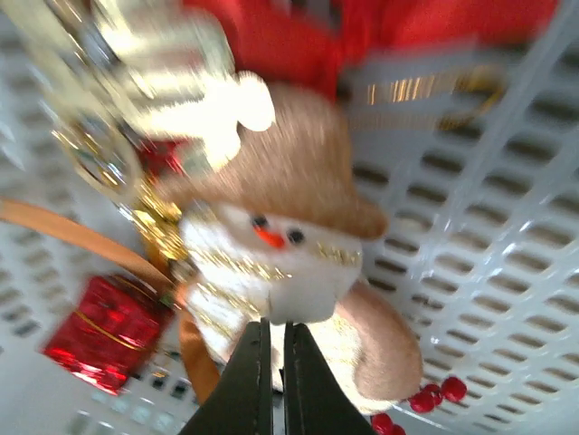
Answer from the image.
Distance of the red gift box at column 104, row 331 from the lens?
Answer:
5.1 inches.
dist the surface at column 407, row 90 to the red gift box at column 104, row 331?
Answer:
5.1 inches.
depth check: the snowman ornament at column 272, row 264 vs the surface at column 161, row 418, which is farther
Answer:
The surface at column 161, row 418.
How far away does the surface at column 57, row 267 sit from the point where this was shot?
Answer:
5.4 inches.
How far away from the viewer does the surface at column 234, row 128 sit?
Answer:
3.2 inches.
